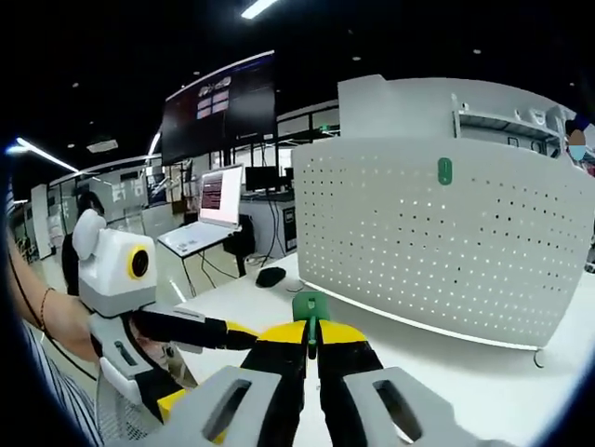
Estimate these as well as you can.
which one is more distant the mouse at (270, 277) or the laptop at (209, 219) The laptop is the farther one.
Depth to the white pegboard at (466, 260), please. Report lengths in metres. Close to 0.256 metres.
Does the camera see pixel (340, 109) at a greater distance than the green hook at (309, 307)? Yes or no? yes
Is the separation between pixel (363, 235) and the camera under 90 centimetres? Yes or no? yes
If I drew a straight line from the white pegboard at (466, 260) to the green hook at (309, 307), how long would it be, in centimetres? ~30.2 centimetres
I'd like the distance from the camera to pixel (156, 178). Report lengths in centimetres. Approximately 376.2 centimetres.
